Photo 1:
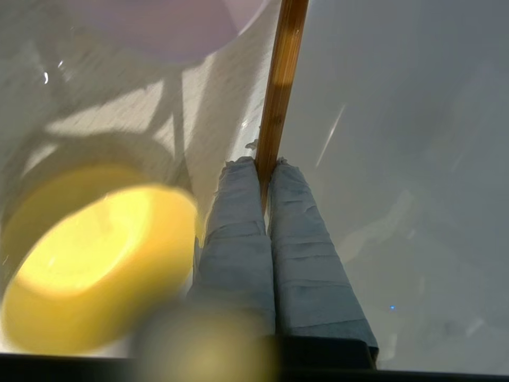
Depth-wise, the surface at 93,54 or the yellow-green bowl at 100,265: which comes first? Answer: surface at 93,54
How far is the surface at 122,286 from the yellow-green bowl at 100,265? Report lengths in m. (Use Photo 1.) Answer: 0.023
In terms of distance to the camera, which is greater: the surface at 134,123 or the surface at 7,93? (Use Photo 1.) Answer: surface at 134,123
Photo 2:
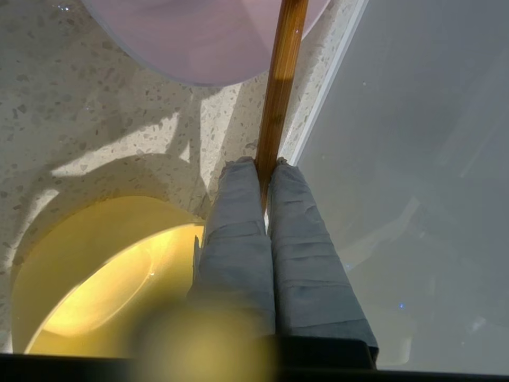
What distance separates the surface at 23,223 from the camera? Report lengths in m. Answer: 0.144
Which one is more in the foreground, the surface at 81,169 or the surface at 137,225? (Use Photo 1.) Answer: surface at 81,169
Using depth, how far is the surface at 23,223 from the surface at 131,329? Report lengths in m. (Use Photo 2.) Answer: 0.110
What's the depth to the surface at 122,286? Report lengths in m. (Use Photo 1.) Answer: 0.244
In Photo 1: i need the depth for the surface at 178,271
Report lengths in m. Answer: 0.249
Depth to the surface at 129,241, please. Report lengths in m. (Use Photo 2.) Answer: 0.136
